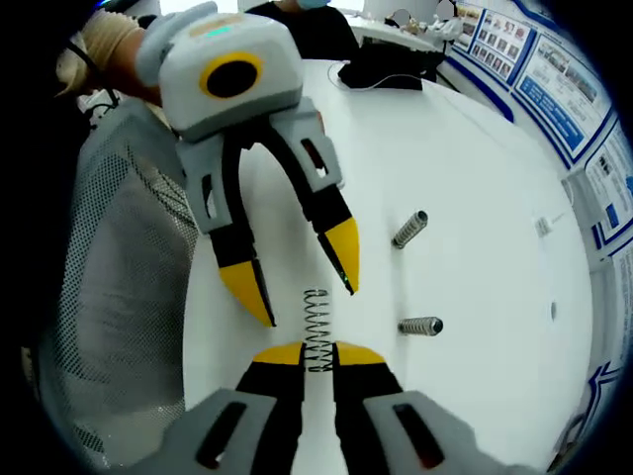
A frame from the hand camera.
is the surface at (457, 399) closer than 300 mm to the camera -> yes
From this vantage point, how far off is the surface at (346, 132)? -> about 278 mm
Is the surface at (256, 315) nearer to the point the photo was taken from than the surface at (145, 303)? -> yes
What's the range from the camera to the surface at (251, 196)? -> about 223 mm
